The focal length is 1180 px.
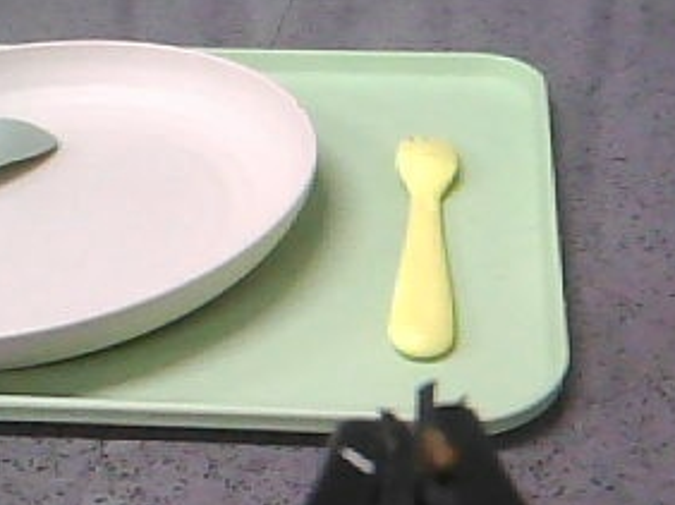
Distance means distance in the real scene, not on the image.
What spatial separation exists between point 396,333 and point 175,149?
0.541 feet

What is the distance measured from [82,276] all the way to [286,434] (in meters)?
0.12

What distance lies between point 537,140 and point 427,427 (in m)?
0.41

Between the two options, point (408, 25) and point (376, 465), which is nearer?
point (376, 465)

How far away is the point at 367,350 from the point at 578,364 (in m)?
0.07

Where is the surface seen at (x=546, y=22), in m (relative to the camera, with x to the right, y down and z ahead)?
(0.114, -0.125, 0.631)

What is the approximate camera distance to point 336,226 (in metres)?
0.46

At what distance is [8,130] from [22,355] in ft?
0.54

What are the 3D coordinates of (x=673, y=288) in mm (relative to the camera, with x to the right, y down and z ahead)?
(121, 13, 422)

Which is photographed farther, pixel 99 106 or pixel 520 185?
pixel 99 106

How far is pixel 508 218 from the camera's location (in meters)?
0.46

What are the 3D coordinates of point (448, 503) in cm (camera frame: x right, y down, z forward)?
(0.9, 2.0, 9.4)

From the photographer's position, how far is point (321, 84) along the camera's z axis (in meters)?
0.57

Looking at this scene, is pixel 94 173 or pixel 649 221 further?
pixel 94 173

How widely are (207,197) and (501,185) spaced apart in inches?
4.76

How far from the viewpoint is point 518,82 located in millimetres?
554

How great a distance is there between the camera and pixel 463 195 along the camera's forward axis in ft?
1.57

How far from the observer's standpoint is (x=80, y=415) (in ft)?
1.19

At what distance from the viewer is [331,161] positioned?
1.657 ft

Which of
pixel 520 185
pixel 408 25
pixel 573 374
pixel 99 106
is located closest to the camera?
pixel 573 374

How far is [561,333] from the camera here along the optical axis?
38.0 cm

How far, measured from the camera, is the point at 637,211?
1.529ft

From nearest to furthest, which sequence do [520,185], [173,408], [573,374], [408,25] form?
[173,408], [573,374], [520,185], [408,25]
